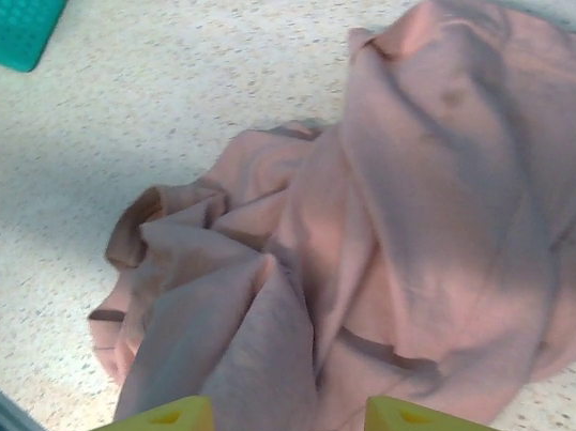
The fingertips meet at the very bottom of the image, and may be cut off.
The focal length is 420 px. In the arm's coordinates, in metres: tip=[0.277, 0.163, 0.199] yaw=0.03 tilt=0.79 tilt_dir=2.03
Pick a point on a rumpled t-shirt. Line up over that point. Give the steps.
Rumpled t-shirt: at (441, 194)
Going straight down, the gripper lands at: (395, 386)
Offset right in the picture ≈ 0.034 m
Offset up in the picture ≈ 0.102 m
Picture right, in the arm's axes = (cos(yaw), sin(yaw)) = (cos(0.03), sin(0.03)) = (1.000, 0.030)
Picture up, in the arm's axes = (-sin(yaw), cos(yaw)) = (-0.030, 1.000)
Move = offset right × picture right + offset up × picture up = 0.034 × (1.000, 0.030) + 0.102 × (-0.030, 1.000) = (0.031, 0.103) m
New position = tip + move = (0.277, 0.163) + (0.031, 0.103) = (0.308, 0.266) m
Length of the move = √(0.031² + 0.103²) = 0.108 m
Already lined up (within 0.02 m)? 0.108 ≥ 0.02, so no
